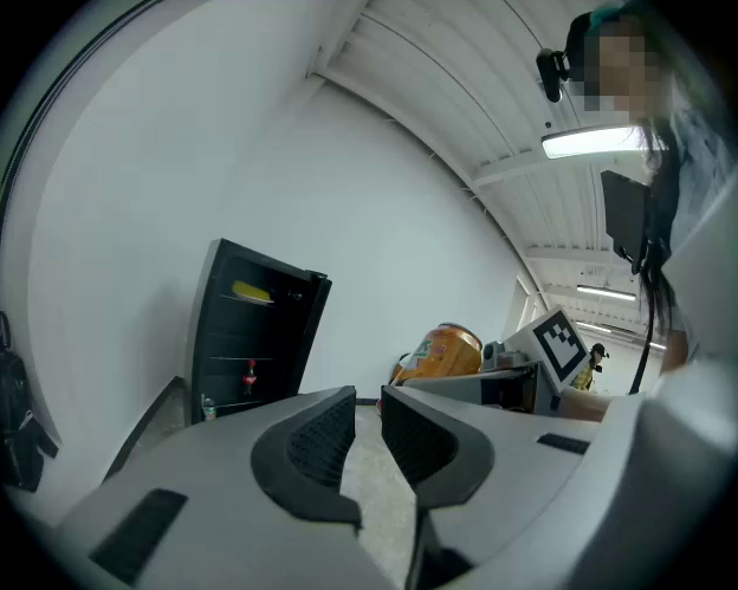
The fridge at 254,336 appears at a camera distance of 75.1 centimeters.
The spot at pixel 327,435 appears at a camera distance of 7.5 centimeters.
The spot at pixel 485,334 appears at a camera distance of 240.4 centimeters.
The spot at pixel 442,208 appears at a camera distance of 168.4 centimeters.
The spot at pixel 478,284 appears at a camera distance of 211.7 centimeters.
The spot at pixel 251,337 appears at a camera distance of 74.2 centimeters.
